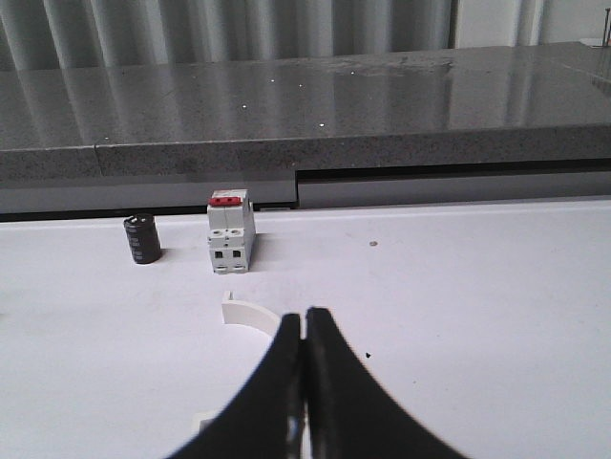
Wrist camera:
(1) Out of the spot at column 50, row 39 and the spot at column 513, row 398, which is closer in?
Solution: The spot at column 513, row 398.
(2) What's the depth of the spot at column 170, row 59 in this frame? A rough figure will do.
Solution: 104 centimeters.
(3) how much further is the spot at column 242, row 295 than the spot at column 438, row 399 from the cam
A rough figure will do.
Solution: 12 centimeters.
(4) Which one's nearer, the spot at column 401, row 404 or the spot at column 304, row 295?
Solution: The spot at column 401, row 404.
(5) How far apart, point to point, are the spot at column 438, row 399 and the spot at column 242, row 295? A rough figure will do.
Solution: 20 centimeters.
